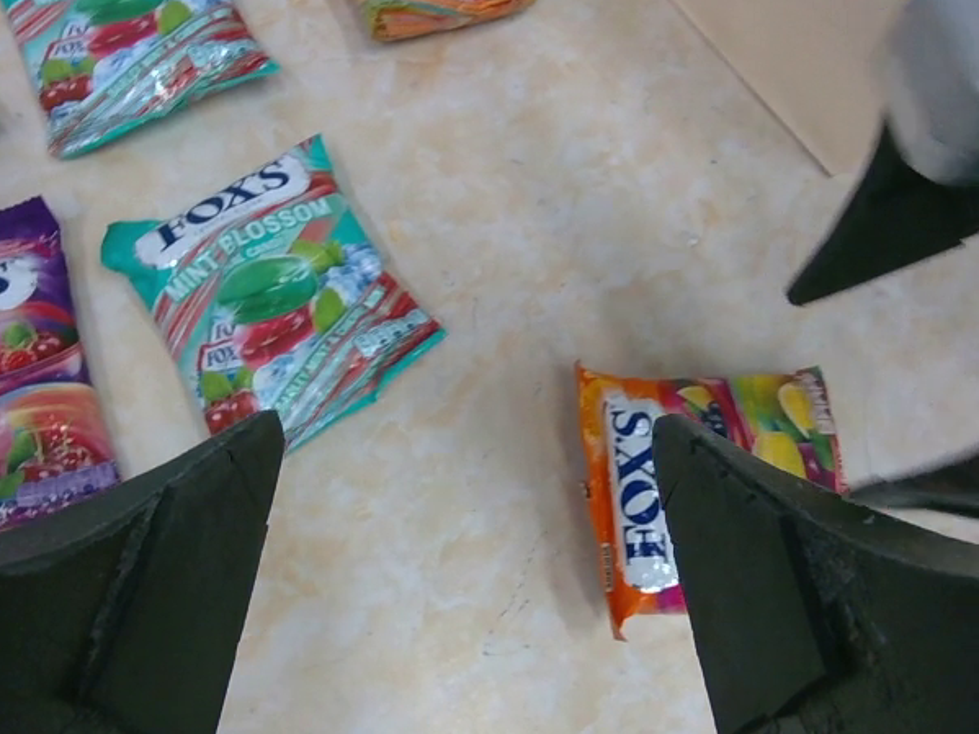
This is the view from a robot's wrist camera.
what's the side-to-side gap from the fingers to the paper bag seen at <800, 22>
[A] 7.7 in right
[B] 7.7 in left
[A] 7.7 in right
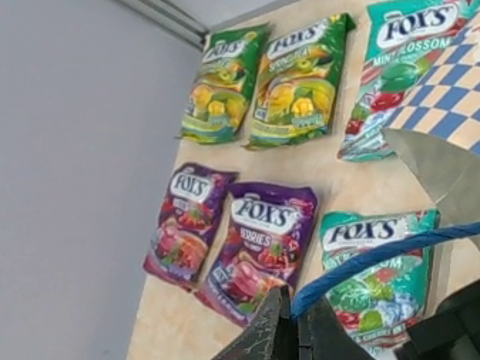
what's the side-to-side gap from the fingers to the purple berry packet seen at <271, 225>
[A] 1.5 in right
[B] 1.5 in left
[B] 1.5 in left
